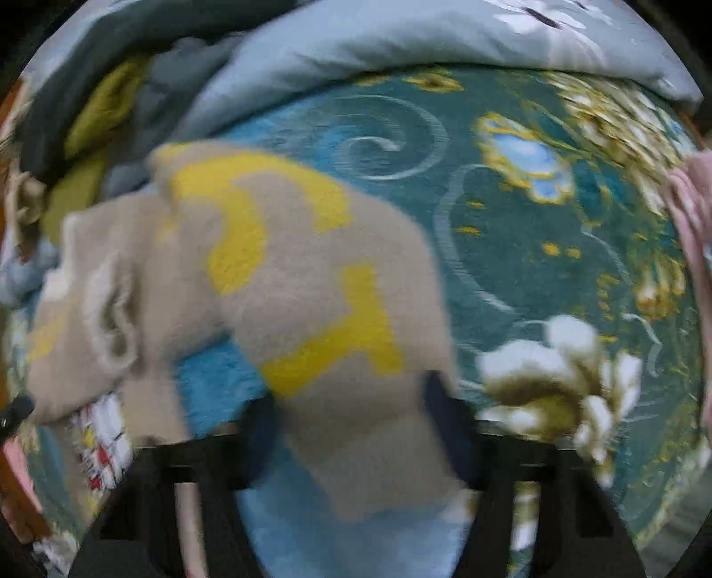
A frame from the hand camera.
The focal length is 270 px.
Q1. Quick one: depth of the point at (584, 342), in centimeters?
A1. 13

Q2. Where along the depth axis is the point at (470, 303), counting from the camera, in centimeters?
A2. 14

Q3. At what distance from the camera does the point at (385, 422) appear, in centimeters?
A3. 13

